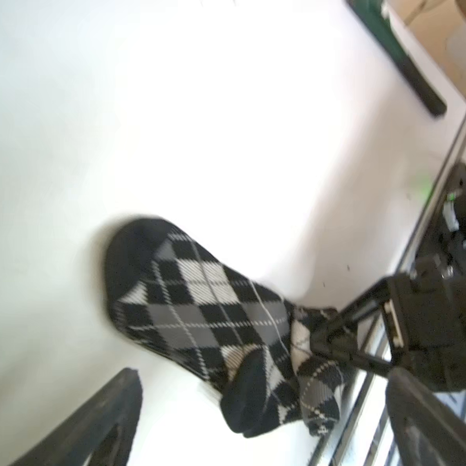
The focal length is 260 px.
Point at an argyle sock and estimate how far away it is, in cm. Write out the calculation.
Pixel: (183, 304)
Edge pixels: (104, 276), (339, 398)
Size in the image = √((339 − 104)² + (398 − 276)²) = 265 px
Physical size ≈ 18.4 cm
Depth = focal length × physical size / size in the image = 260 × 18.4 / 265 = 18.1 cm
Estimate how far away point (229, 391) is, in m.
0.18
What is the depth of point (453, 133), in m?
0.42
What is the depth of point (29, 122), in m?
0.19
